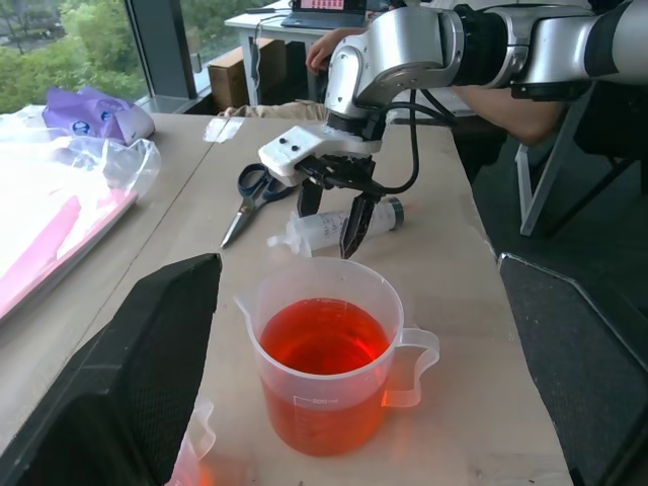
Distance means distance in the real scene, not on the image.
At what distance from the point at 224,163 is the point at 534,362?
550mm

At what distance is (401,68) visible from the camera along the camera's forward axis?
304mm

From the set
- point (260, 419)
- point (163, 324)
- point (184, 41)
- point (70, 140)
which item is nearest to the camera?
point (163, 324)

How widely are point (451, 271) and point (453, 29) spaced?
0.215 meters

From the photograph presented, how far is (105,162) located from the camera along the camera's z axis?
1.653 feet

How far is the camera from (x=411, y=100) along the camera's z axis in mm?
390

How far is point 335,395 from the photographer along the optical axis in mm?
222

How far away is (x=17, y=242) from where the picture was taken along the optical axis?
1.315 ft

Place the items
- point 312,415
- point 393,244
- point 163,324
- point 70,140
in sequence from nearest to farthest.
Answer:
point 163,324 → point 312,415 → point 393,244 → point 70,140

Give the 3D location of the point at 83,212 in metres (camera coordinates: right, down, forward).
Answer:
(-0.274, -0.037, 0.457)

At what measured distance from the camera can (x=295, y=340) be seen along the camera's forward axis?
0.921 feet

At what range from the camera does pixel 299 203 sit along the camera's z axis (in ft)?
1.356

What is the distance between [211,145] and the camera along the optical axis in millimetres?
628

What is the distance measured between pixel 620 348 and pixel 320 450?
24.4 centimetres

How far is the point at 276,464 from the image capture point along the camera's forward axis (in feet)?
0.884

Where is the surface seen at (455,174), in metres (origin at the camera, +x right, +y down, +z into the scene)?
(0.179, -0.096, 0.552)

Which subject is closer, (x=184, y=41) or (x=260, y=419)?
(x=260, y=419)

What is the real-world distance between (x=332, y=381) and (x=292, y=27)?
1.323 meters

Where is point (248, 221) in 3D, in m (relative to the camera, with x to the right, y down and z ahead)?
(-0.089, -0.028, 0.477)

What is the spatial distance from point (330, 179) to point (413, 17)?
0.137 meters

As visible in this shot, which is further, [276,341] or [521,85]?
[521,85]

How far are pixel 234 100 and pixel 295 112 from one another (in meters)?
0.569

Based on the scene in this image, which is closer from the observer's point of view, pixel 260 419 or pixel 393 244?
pixel 260 419
